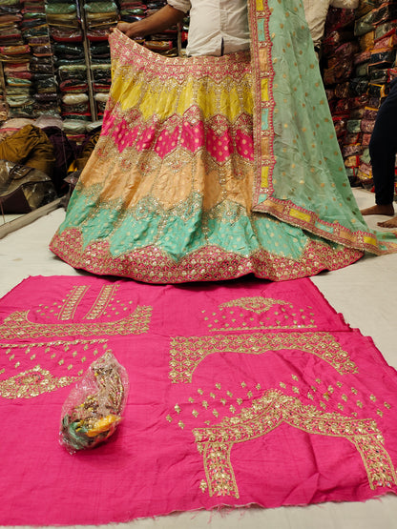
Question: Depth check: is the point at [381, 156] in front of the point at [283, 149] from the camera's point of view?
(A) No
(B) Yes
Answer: A

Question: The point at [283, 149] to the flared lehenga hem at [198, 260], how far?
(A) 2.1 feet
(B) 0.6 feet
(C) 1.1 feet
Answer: A

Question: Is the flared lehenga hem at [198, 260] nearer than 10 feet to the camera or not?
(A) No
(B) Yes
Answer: B

